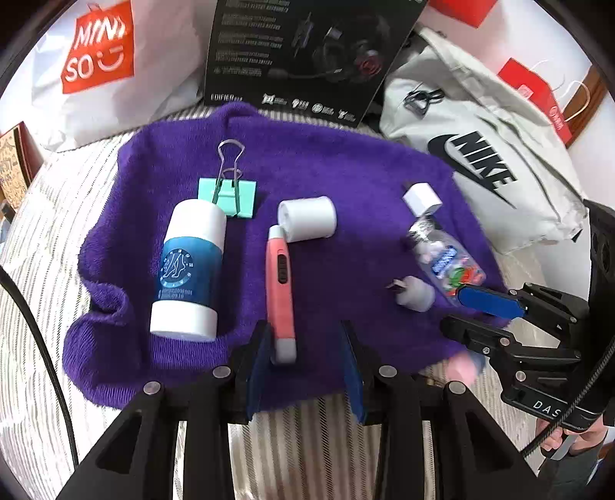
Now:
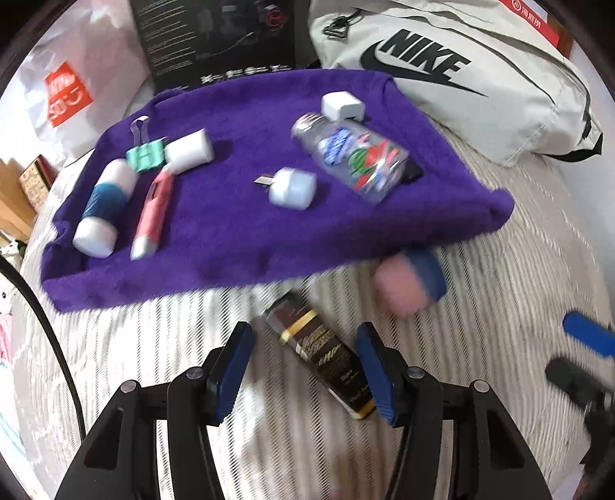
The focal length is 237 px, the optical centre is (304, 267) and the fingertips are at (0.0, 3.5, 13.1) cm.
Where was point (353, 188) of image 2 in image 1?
[446, 297]
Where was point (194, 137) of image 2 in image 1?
[322, 206]
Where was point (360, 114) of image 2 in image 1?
[434, 210]
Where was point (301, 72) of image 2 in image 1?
[386, 142]
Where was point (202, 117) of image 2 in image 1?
[288, 158]
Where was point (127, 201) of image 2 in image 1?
[221, 265]
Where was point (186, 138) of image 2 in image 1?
[312, 203]
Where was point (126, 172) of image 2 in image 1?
[220, 222]
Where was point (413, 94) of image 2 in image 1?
[462, 189]
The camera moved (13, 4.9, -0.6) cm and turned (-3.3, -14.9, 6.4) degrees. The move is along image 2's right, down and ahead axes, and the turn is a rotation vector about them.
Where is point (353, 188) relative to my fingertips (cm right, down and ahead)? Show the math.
Match in image 1: (446, 297)
Lens distortion: too large to triangulate
Depth ≈ 14.6 cm
Right of the camera ≈ 3.2 cm
Down from the camera ≈ -5.1 cm
Offset = (right, down, depth) - fingertips = (3.2, -5.1, 14.6) - (0.0, 3.5, 13.1) = (3.2, -8.6, 1.5) cm
Between the fingers? no
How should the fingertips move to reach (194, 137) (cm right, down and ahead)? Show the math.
Match in image 1: (322, 206)
Lens distortion: too large to triangulate
Depth ≈ 14.6 cm
Right of the camera ≈ -8.3 cm
Down from the camera ≈ -9.8 cm
Offset = (right, down, depth) - fingertips = (-8.3, -9.8, 14.6) - (0.0, 3.5, 13.1) = (-8.3, -13.3, 1.5) cm
Between the fingers? no
